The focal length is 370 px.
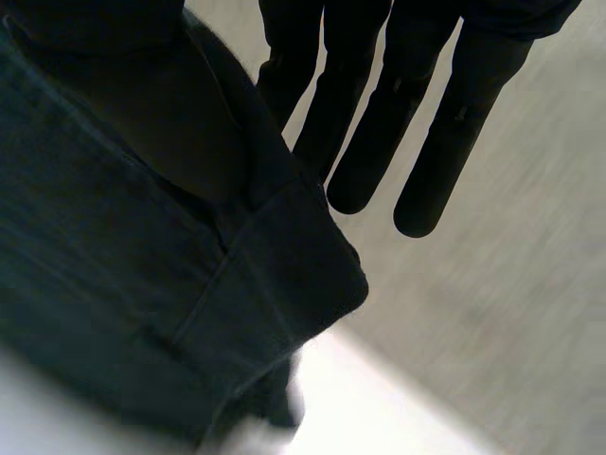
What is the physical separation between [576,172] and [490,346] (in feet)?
0.975

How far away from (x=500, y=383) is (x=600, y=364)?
0.141 meters

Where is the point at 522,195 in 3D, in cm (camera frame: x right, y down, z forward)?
(34.3, -4.4, 57.1)

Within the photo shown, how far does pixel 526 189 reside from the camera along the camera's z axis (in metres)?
0.569

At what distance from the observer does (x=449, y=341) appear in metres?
0.617

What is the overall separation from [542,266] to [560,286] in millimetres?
38

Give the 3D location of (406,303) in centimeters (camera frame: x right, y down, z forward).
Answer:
(18.2, 13.5, 63.4)

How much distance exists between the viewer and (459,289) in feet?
1.993

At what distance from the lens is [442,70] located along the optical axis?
0.597 metres

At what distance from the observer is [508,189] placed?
57.7 centimetres

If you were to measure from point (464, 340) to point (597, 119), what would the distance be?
0.385 m

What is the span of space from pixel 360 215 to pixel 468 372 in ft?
1.028

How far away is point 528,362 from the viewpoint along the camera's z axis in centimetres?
58.2

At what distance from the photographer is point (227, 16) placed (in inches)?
27.77

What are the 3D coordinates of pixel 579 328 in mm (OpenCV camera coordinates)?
(423, 157, 557)

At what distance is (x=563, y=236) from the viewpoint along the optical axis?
557mm

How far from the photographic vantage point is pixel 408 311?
635 millimetres

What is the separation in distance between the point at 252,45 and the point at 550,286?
65.1 cm
